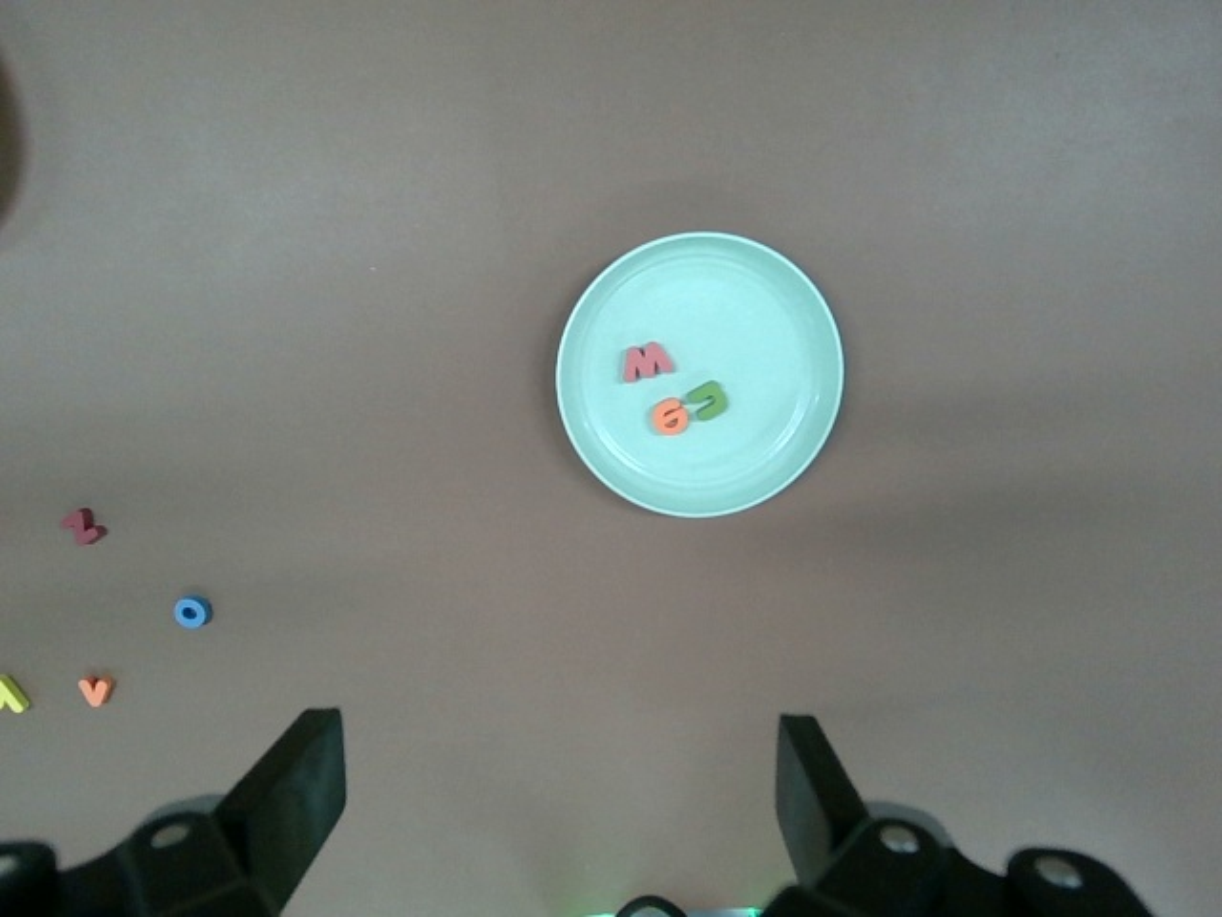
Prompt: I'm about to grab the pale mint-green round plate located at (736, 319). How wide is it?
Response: It's about 198 millimetres across.

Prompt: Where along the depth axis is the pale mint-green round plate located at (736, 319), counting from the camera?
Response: Roughly 520 millimetres.

